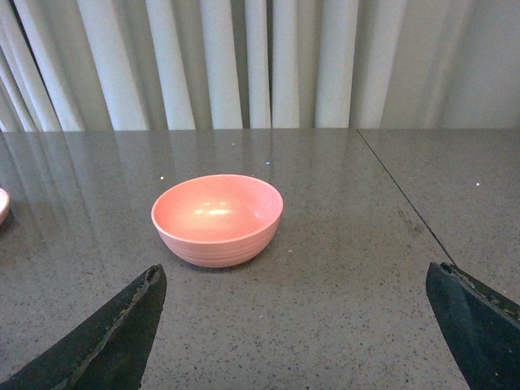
Question: Looking down from my wrist, is the bowl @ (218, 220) off to my left? Answer yes or no.
Answer: Yes

Question: How far must I push the gripper forward so the fingertips line up with the bowl? Report lengths in millimeters. No need to be exact.
Answer: 247

